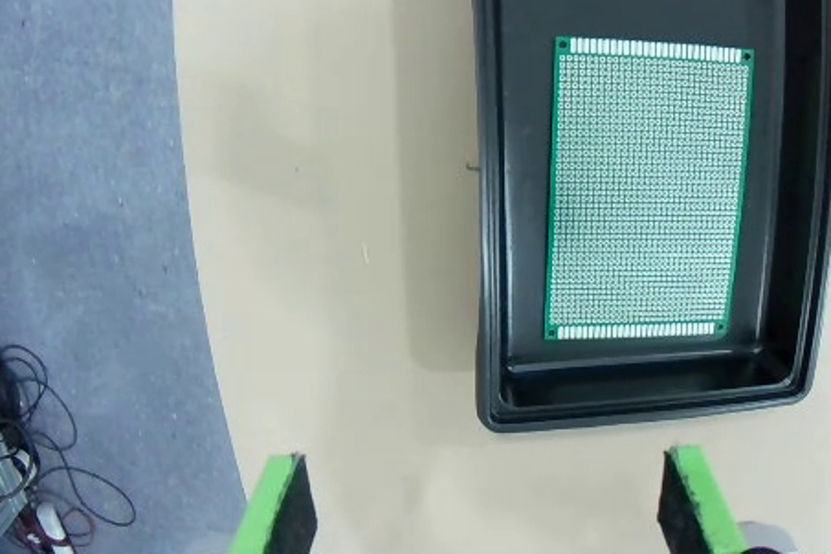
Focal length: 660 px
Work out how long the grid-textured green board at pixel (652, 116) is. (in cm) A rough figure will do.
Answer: 12 centimetres
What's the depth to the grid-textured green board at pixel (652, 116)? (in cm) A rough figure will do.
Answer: 24 centimetres
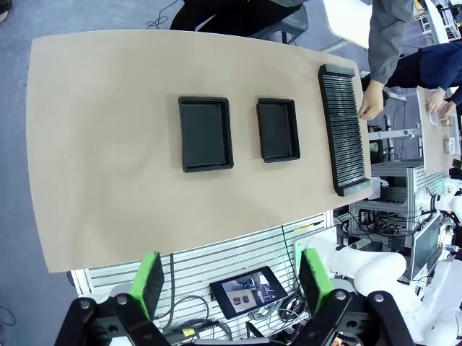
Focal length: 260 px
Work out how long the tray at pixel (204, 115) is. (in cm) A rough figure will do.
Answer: 19 centimetres
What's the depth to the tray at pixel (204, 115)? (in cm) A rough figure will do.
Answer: 68 centimetres
